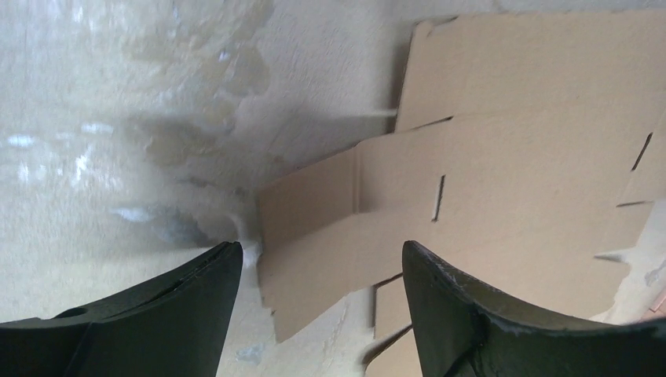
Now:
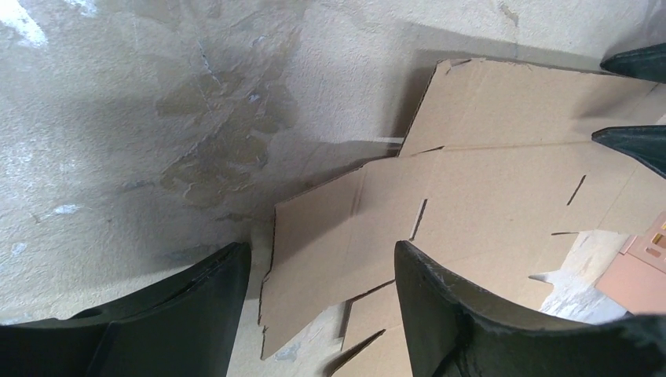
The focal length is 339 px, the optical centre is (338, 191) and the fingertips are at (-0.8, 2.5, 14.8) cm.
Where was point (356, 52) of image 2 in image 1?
[335, 23]
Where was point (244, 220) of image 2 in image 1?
[207, 187]
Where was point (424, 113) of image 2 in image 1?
[414, 82]
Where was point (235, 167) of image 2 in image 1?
[200, 127]
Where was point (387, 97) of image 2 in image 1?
[373, 67]
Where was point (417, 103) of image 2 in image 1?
[402, 71]
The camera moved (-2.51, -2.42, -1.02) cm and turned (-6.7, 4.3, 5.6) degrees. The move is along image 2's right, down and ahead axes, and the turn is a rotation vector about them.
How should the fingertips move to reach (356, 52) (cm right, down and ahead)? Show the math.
In image 1: (335, 23)
Lens distortion: small
Corrected for the turn = (335, 23) rotated by (6.7, -4.3, -5.6) degrees = (289, -28)
Shift in y = -28 - 52 = -80 px
Pixels from centre = -28 - 191 = -219 px
Depth = (focal length * move down - pixels from centre * move ahead) / shift = (339 * (-2.42) - (-219) * (-1.02)) / (-80) = (-820.38 - 223.38) / (-80) = -1043.76 / (-80) = 13.0 cm
Right of the camera = (x - centre x) * depth / focal length = (356 - 338) * 13.0 / 339 = 0.7 cm
Down from the camera = (y - centre y) * depth / focal length = (52 - 191) * 13.0 / 339 = -5.3 cm
From the fingertips = (right, down, depth) - fingertips = (0.7, -5.3, 13.0) - (-0.8, 2.5, 14.8) = (1.5, -7.8, -1.8) cm
Is that point where the fingertips would close? no
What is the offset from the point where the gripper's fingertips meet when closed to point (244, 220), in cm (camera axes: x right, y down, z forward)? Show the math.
In image 1: (207, 187)
Lens distortion: small
Corrected for the turn = (207, 187) rotated by (6.7, -4.3, -5.6) degrees = (174, 161)
Shift in x = 174 - 244 = -70 px
Pixels from centre = 174 - 338 = -164 px
Depth = (focal length * move right - pixels from centre * move ahead) / shift = (339 * (-2.51) - (-164) * (-1.02)) / (-70) = (-850.89 - 167.28) / (-70) = -1018.17 / (-70) = 14.5 cm
Right of the camera = (x - centre x) * depth / focal length = (244 - 338) * 14.5 / 339 = -4.0 cm
Down from the camera = (y - centre y) * depth / focal length = (220 - 191) * 14.5 / 339 = 1.2 cm
From the fingertips = (right, down, depth) - fingertips = (-4.0, 1.2, 14.5) - (-0.8, 2.5, 14.8) = (-3.2, -1.3, -0.3) cm
Is that point where the fingertips would close? maybe
